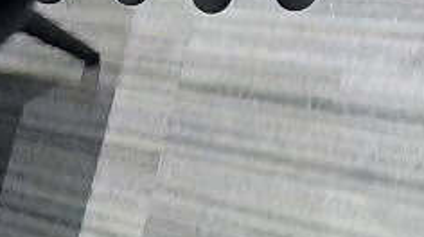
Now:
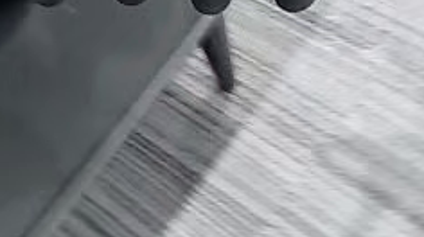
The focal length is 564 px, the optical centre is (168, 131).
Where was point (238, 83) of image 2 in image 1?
[99, 54]
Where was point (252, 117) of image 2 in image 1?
[120, 75]
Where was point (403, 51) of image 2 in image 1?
out of view
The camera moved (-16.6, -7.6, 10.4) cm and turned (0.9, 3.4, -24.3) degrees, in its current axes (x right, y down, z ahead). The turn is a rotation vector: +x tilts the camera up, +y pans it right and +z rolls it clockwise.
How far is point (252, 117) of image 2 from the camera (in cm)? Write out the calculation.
Match in image 1: (120, 75)
Lens distortion: small
With the camera's turn undone = (120, 75) rotated by (-0.9, -3.4, 24.3) degrees = (113, 62)
Disparity in x = 113 - 252 = -139 px
Pixels from centre = 113 - 168 = -55 px
Depth = (focal length · move right - pixels from centre · move ahead) / disparity = (564 · (-16.6) - (-55) · 10.4) / (-139) = (-9362.4 - (-572)) / (-139) = -8790.4 / (-139) = 63.2 cm
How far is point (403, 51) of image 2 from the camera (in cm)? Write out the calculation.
Match in image 1: out of view, so can't triangulate
Depth ≈ 63.0 cm
